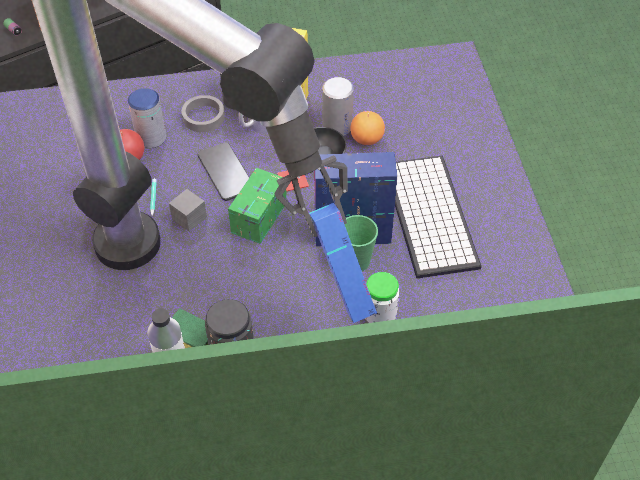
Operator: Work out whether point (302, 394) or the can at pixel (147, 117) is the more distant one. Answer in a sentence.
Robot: The can at pixel (147, 117) sits farther back.
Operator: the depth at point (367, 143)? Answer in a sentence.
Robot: It's roughly 2.00 m from the lens.
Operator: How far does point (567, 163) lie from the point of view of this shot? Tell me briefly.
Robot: Depth: 3.19 m.
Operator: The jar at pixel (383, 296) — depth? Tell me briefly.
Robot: Close to 1.66 m.
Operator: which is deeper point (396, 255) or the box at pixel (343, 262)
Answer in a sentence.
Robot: I'd go with point (396, 255).
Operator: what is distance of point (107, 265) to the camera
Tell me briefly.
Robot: Somewhere near 1.82 m.
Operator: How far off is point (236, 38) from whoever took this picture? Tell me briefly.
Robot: 1.33 m.
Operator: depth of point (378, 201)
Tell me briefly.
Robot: Maybe 1.76 m.
